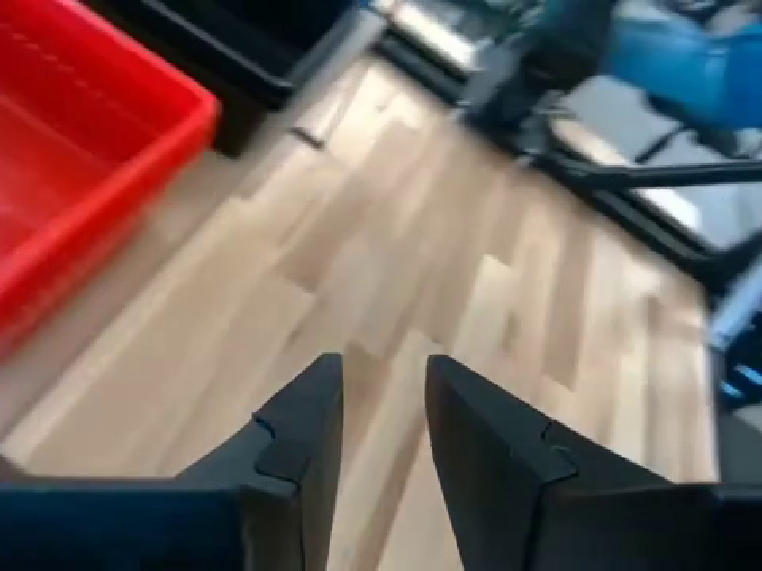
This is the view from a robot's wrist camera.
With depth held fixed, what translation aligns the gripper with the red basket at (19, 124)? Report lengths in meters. Left 0.153 m, then up 0.048 m
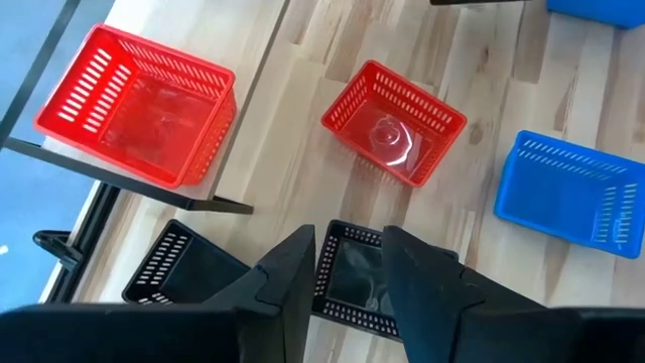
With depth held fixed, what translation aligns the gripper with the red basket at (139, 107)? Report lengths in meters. Left 0.207 m, then up 0.015 m
